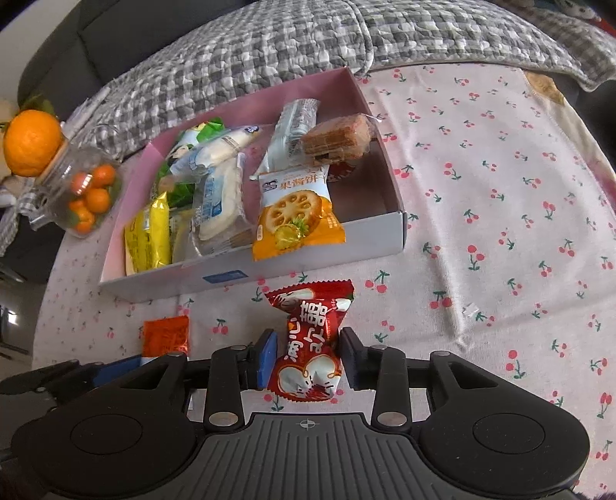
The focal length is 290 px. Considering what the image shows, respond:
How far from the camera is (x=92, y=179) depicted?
31.0 cm

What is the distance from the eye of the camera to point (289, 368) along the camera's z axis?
12.6 centimetres

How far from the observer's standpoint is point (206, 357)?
0.640 feet

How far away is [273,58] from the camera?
0.281 metres

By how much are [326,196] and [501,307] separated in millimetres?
130

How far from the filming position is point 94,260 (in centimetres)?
30.7

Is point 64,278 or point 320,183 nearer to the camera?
point 320,183

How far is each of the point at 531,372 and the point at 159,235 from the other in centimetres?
29.4

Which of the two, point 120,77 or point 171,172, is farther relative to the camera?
point 120,77

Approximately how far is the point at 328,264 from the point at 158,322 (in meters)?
0.146

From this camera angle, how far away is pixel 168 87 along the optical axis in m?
0.317

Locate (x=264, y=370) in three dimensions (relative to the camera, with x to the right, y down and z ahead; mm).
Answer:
(-16, 38, 100)

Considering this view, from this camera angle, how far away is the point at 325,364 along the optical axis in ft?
0.409

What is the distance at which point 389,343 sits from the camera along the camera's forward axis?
165 millimetres

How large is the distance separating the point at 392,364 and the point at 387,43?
1.135 ft

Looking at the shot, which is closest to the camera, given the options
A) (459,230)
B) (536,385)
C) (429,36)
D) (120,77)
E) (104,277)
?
(536,385)

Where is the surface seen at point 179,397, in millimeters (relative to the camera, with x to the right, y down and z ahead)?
(-37, 38, 70)

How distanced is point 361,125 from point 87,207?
0.392 metres

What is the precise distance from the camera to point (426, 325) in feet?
0.532

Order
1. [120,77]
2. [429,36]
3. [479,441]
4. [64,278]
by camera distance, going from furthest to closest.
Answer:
[120,77], [64,278], [429,36], [479,441]

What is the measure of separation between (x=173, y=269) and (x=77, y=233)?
29.9 centimetres

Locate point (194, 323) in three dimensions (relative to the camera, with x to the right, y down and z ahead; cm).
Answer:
(-9.0, 4.6, 21.2)

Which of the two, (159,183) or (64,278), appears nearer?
(159,183)
